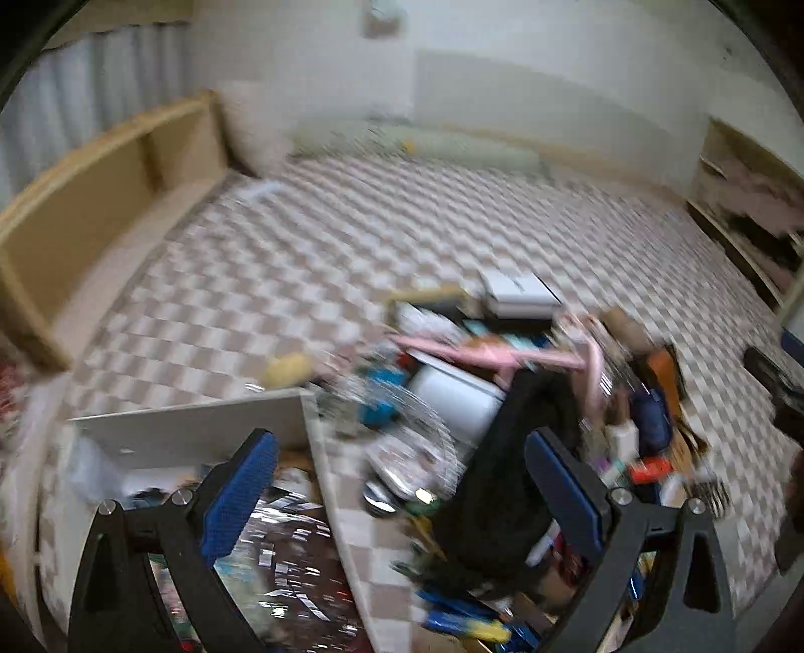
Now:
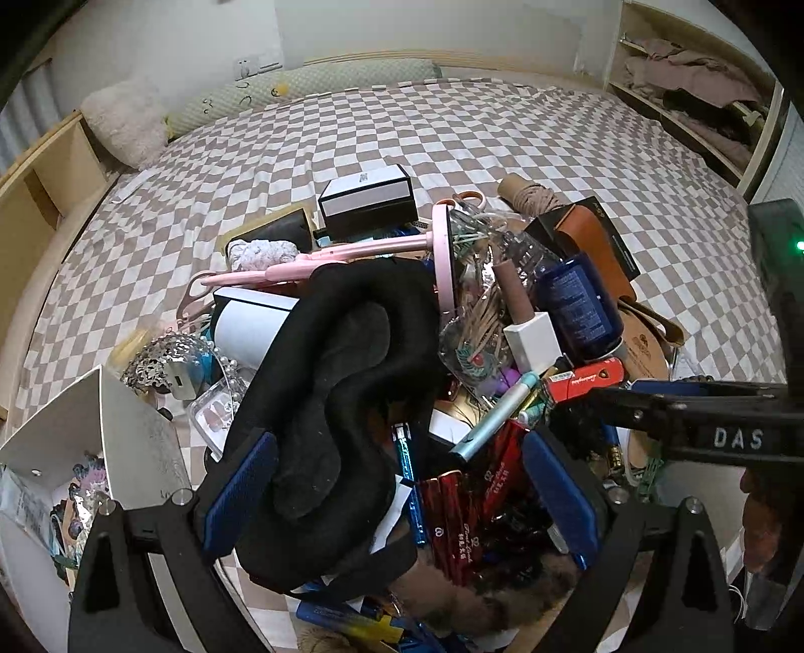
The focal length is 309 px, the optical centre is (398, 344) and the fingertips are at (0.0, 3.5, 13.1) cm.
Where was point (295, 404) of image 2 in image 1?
[505, 464]
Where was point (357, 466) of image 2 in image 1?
[541, 507]
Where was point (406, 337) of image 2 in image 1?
[565, 431]
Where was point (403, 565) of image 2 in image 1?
[543, 573]
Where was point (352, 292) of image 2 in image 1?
[539, 394]
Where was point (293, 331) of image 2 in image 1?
[508, 415]
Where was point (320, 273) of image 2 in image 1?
[519, 374]
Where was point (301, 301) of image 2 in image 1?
[508, 392]
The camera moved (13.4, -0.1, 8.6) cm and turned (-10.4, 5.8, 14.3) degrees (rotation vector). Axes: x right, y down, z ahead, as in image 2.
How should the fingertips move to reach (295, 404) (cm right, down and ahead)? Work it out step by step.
Match in image 1: (505, 464)
Lens distortion: too large to triangulate
Depth ≈ 15.7 cm
Right of the camera ≈ -5.6 cm
Down from the camera ≈ 3.2 cm
Offset = (right, down, depth) - fingertips = (-5.6, 3.2, 15.7) - (0.0, 3.5, 13.1) = (-5.6, -0.3, 2.6) cm
Between the fingers? no
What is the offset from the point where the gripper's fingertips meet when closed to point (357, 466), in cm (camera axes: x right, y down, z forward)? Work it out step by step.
Match in image 1: (541, 507)
Lens distortion: too large to triangulate
Depth ≈ 14.0 cm
Right of the camera ≈ -2.0 cm
Down from the camera ≈ 5.9 cm
Offset = (right, down, depth) - fingertips = (-2.0, 5.9, 14.0) - (0.0, 3.5, 13.1) = (-2.0, 2.4, 0.9) cm
Between the fingers? no
